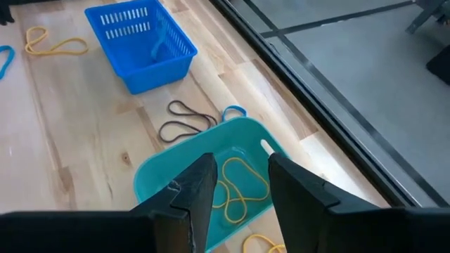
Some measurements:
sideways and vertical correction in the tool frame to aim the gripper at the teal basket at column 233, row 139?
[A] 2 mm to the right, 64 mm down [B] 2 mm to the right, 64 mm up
A
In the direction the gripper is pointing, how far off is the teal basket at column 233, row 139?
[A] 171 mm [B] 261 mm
A
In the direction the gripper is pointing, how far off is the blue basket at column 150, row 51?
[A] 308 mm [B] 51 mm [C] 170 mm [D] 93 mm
A
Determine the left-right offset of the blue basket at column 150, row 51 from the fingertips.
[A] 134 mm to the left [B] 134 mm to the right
A
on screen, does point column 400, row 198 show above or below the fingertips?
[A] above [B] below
B
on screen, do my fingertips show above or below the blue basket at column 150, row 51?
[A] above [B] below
B
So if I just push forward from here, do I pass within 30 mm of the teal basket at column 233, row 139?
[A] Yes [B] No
B
